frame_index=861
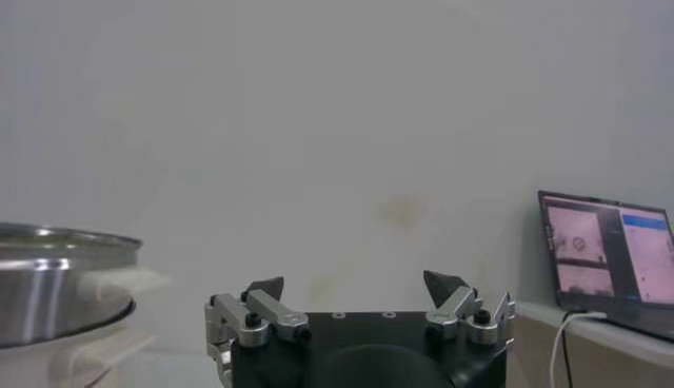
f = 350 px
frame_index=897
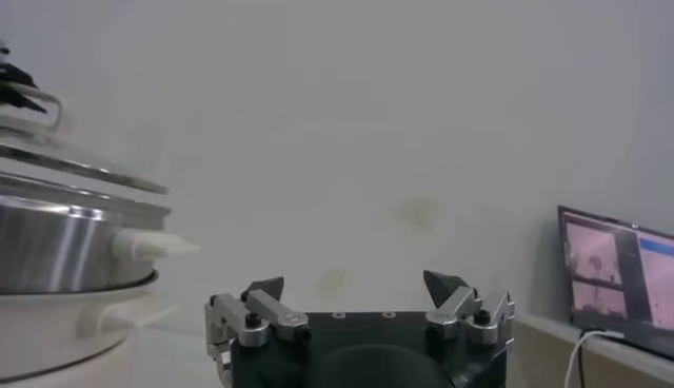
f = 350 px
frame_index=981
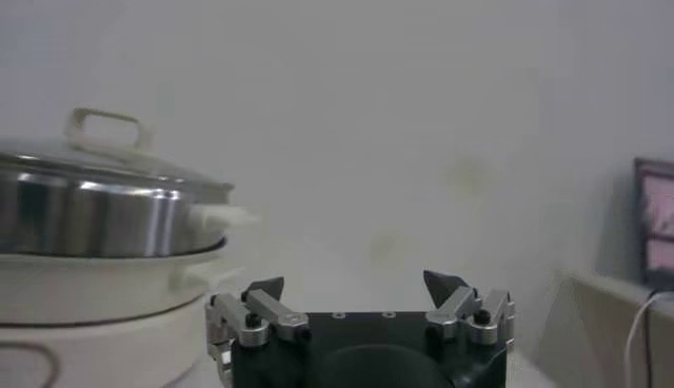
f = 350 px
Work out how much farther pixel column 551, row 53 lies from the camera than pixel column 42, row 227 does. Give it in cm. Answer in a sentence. It's 47.2 centimetres deeper.
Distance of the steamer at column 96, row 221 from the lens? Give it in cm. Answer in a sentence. The depth is 28.3 centimetres.
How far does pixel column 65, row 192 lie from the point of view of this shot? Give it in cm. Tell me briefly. 27.1 centimetres or so.
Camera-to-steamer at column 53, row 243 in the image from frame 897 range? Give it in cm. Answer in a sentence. The depth is 23.9 centimetres.
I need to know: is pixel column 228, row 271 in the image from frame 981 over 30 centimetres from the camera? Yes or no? yes
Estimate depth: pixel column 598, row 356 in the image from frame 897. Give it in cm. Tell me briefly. 53.7 centimetres, roughly.
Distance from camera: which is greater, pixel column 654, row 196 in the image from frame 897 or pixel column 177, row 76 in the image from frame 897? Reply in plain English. Looks like pixel column 654, row 196 in the image from frame 897.
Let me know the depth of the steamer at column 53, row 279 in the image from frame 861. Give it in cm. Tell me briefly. 27.5 centimetres, roughly.
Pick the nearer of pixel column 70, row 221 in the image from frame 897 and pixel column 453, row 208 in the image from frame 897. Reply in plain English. Going with pixel column 70, row 221 in the image from frame 897.
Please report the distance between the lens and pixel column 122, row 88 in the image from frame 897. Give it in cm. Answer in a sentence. It's roughly 68.3 centimetres from the lens.
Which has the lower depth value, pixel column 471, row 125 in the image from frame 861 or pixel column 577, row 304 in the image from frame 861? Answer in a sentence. Pixel column 577, row 304 in the image from frame 861 is nearer the lens.
